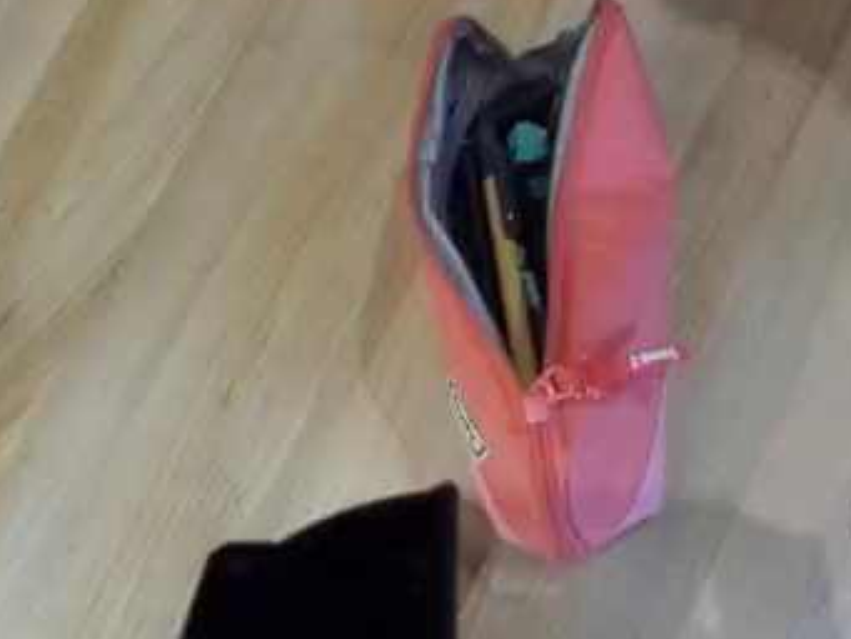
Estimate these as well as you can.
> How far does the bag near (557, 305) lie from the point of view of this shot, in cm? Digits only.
34.0
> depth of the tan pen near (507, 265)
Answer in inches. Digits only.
15.5
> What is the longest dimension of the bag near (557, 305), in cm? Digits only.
21.9
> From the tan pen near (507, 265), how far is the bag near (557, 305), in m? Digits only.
0.062
